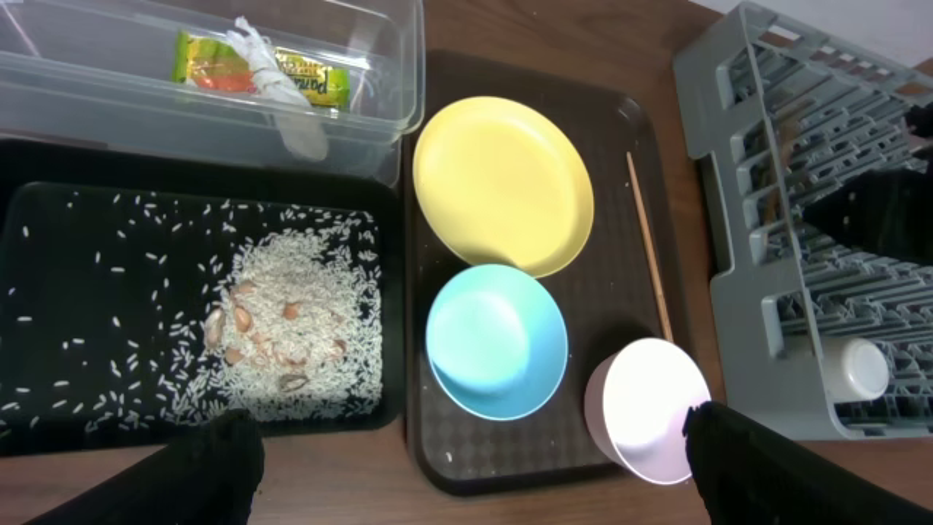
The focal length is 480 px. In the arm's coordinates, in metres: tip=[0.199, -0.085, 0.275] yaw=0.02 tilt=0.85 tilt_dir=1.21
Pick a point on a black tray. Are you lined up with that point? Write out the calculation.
Black tray: pixel (60, 177)
Spot straight below the gripper: (316, 421)
Gap right in the picture ~ -0.184 m
Gap up in the picture ~ 0.156 m
Picture right, in the arm's axes = (cos(yaw), sin(yaw)) = (cos(0.02), sin(0.02)) = (1.000, 0.020)
Picture up, in the arm's axes = (-sin(yaw), cos(yaw)) = (-0.020, 1.000)
Move = gap right * picture right + gap up * picture up = -0.184 * (1.000, 0.020) + 0.156 * (-0.020, 1.000) = (-0.187, 0.152) m
Goal = tip + move = (0.199, -0.085) + (-0.187, 0.152) = (0.012, 0.067) m
Distance to move = sqrt((-0.187)**2 + 0.152**2) = 0.241 m
Lined up (within 0.02 m)? 0.241 >= 0.02, so no
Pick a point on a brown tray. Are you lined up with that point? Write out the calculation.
Brown tray: pixel (477, 457)
Spot straight below the gripper: (316, 421)
Gap right in the picture ~ 0.126 m
Gap up in the picture ~ -0.027 m
Picture right, in the arm's axes = (cos(yaw), sin(yaw)) = (cos(0.02), sin(0.02)) = (1.000, 0.020)
Picture up, in the arm's axes = (-sin(yaw), cos(yaw)) = (-0.020, 1.000)
Move = gap right * picture right + gap up * picture up = 0.126 * (1.000, 0.020) + (-0.027) * (-0.020, 1.000) = (0.127, -0.024) m
Goal = tip + move = (0.199, -0.085) + (0.127, -0.024) = (0.326, -0.109) m
Distance to move = sqrt(0.127**2 + (-0.024)**2) = 0.129 m
Lined up (within 0.02 m)? 0.129 >= 0.02, so no
